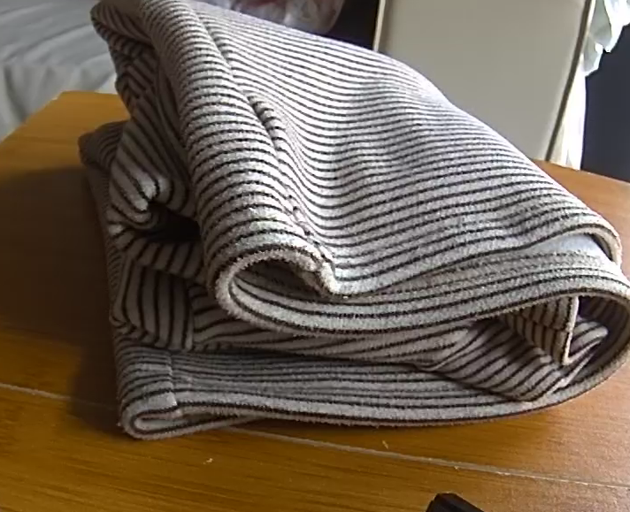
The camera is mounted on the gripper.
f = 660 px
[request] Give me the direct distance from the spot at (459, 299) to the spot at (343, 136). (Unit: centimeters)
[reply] Roughly 7.1 centimeters in a straight line.
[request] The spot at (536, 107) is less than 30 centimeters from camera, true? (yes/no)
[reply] no
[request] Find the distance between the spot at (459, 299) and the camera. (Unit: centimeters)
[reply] About 17.9 centimeters.
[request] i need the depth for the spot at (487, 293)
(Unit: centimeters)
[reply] It's roughly 18.0 centimeters from the lens.
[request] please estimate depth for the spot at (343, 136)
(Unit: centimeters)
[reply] Close to 21.8 centimeters.
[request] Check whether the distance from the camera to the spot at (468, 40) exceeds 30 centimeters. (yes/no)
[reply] yes
